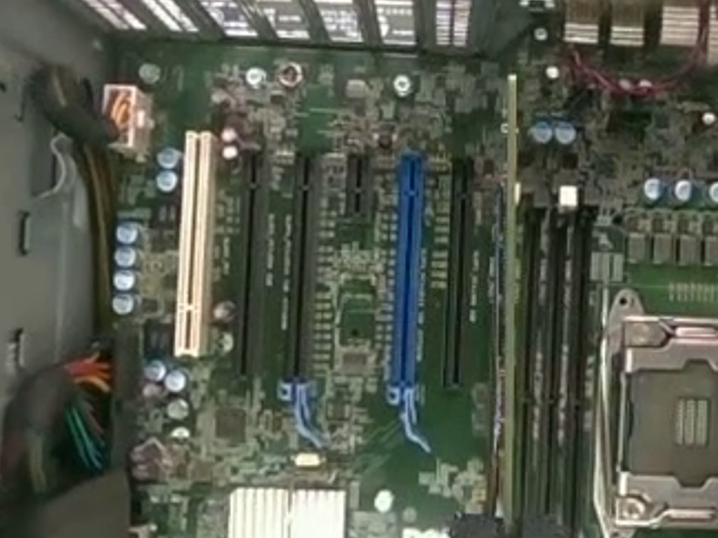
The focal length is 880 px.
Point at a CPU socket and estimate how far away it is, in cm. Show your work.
Location: (690, 412)
Endpoints: (693, 317), (693, 528)
Size in pixels = 528 − 317 = 211 px
Real size ≈ 8.3 cm
Distance = focal length × real size ÷ size in pixels = 880 × 8.3 ÷ 211 = 34.6 cm
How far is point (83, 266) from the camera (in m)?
0.329
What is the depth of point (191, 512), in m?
0.341
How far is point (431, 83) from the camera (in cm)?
35.0
